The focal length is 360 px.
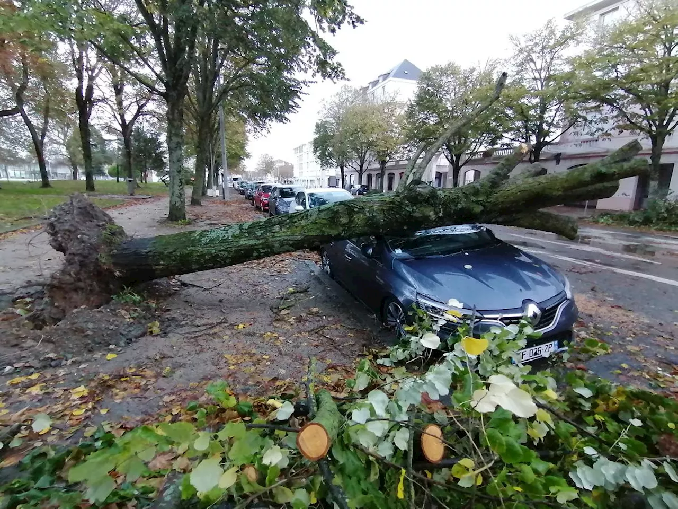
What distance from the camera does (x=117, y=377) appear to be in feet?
10.4

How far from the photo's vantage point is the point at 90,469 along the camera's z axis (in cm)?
97

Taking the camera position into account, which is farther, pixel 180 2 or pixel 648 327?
pixel 180 2

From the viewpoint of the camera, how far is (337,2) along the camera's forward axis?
8750 mm

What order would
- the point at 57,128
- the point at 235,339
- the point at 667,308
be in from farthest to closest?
the point at 57,128 → the point at 667,308 → the point at 235,339

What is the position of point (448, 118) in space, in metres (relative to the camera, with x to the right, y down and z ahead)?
(7.61, -9.41, 25.11)

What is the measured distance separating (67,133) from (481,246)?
58.9 m

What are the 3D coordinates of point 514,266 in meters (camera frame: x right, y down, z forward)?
(1.88, 0.13, 3.90)

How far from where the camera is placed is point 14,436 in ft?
6.78

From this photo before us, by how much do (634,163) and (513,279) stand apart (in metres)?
2.07

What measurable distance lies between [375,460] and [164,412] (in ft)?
6.81

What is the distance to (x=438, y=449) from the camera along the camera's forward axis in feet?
3.83

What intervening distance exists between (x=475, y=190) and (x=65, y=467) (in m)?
4.31

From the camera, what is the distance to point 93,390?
2.96 meters

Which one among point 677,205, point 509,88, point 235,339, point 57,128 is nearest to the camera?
point 235,339

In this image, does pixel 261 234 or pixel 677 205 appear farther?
pixel 677 205

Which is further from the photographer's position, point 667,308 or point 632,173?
point 667,308

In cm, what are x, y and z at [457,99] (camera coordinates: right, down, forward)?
(824, -1074, 2512)

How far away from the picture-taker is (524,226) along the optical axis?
16.3 ft

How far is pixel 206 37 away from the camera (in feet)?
47.0

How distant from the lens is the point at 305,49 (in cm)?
1118

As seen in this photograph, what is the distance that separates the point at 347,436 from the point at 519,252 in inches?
156

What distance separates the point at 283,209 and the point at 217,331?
1125cm
